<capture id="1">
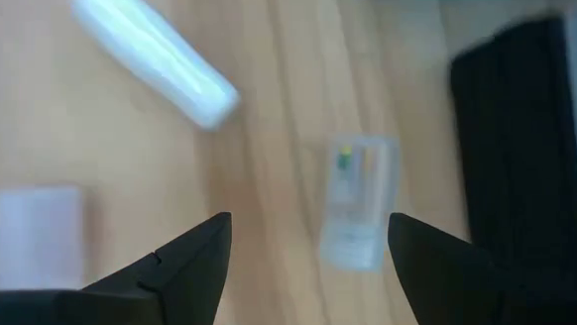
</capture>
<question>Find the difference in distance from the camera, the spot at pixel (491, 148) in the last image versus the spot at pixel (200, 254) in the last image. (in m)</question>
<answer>0.079 metres</answer>
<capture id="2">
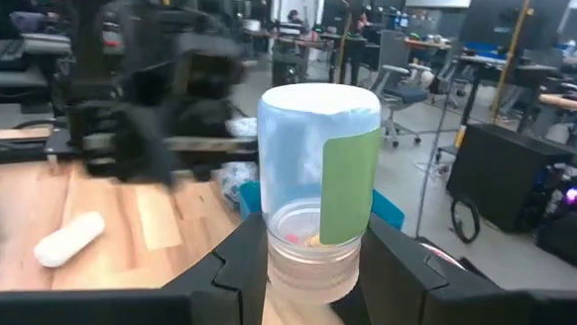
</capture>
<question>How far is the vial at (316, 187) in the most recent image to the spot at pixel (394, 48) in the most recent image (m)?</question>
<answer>3.607 metres</answer>
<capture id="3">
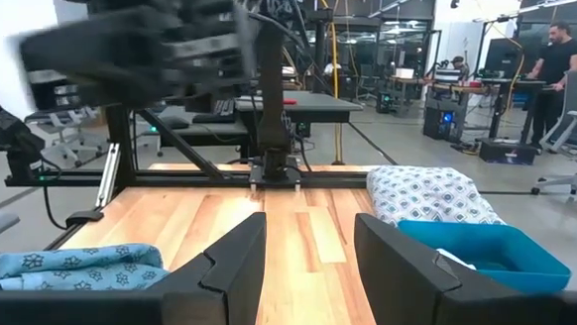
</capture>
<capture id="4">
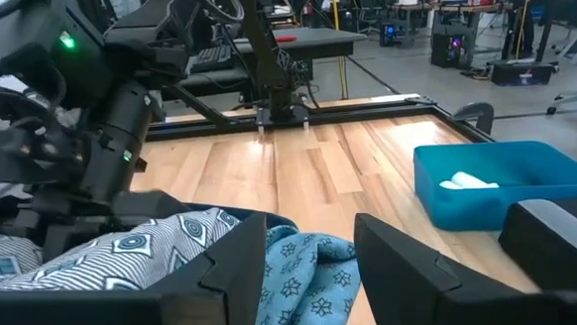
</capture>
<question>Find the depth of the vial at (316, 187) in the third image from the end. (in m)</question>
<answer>0.084 metres</answer>
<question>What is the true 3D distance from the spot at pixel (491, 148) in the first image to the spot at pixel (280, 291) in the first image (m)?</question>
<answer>0.129 metres</answer>
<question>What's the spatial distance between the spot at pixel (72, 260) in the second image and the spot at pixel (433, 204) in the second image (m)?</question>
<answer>2.370 metres</answer>
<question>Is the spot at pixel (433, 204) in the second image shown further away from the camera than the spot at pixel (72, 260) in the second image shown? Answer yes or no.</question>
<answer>yes</answer>
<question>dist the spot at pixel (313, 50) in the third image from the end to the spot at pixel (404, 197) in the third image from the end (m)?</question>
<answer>3.424 metres</answer>
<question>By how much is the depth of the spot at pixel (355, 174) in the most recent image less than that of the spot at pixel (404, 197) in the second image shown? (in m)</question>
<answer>1.840 metres</answer>
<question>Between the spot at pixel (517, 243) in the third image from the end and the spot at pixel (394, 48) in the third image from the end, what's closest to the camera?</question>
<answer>the spot at pixel (517, 243) in the third image from the end</answer>
